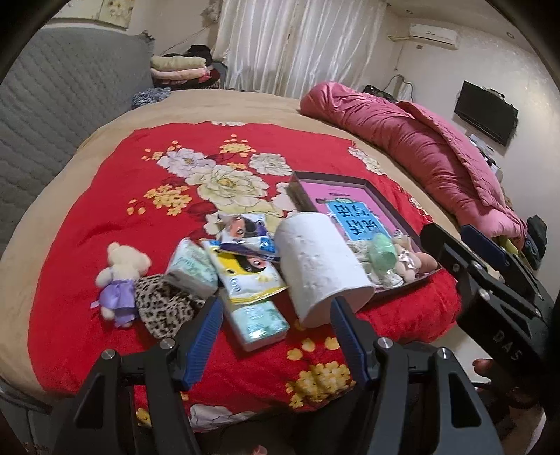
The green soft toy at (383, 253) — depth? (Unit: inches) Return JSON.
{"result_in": 11.0}

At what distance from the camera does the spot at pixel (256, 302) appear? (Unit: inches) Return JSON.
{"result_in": 9.1}

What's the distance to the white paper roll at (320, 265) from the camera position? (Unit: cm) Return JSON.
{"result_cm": 22.1}

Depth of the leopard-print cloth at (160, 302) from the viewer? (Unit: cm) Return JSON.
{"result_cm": 19.5}

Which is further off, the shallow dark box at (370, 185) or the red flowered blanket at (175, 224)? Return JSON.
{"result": "shallow dark box"}

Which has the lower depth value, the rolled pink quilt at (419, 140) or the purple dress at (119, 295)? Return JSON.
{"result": "purple dress"}

